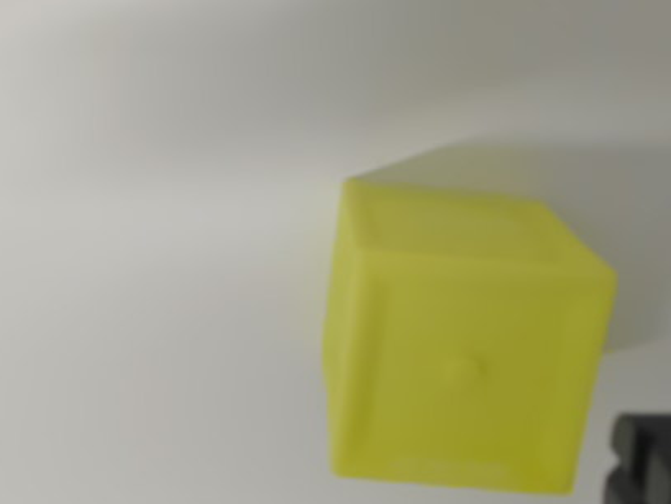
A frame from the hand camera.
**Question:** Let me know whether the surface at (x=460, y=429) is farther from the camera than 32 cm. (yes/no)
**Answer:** No.

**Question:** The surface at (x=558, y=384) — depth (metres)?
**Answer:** 0.18 m, roughly.

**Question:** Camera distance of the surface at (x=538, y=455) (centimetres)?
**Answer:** I'd estimate 18 cm.

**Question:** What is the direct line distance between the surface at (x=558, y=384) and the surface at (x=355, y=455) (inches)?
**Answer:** They're about 2 in apart.

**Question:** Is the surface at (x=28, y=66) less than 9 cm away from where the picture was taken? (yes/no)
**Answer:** No.

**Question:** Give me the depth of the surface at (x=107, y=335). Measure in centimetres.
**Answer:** 23 cm or so.

